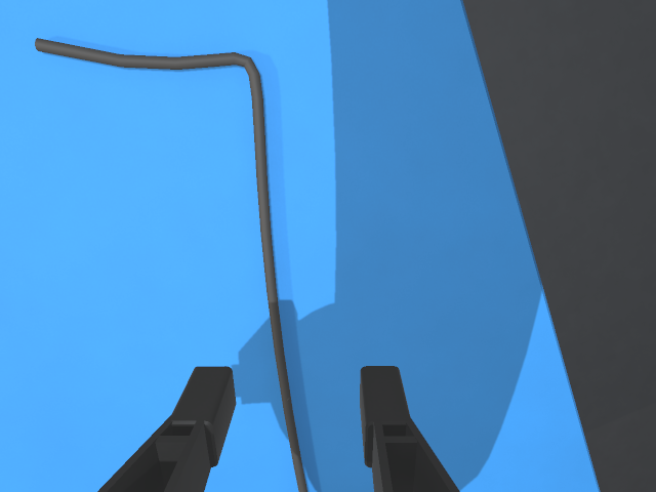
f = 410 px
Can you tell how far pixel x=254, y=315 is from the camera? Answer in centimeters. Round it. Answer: 19 centimeters
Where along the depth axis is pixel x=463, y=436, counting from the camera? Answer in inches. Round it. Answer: 9 inches
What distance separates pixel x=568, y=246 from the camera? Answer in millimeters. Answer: 1174 millimeters
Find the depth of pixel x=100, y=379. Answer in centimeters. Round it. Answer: 19 centimeters
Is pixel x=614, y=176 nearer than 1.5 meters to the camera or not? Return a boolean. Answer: true
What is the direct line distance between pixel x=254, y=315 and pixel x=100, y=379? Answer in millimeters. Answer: 76 millimeters
